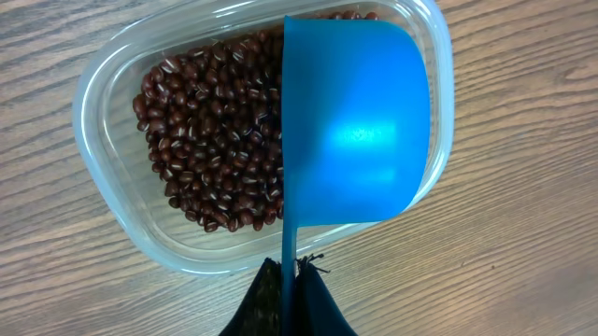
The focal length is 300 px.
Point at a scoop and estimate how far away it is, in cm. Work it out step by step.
Location: (356, 113)
Endpoints: (284, 175), (421, 175)
Size in pixels = 421 - 284 = 137 px
Real size: about 5.0 cm
Distance from the camera = focal length * real size / size in pixels = 300 * 5.0 / 137 = 10.9 cm
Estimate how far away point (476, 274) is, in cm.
31.6
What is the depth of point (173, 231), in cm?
20.6
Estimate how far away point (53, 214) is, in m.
0.188
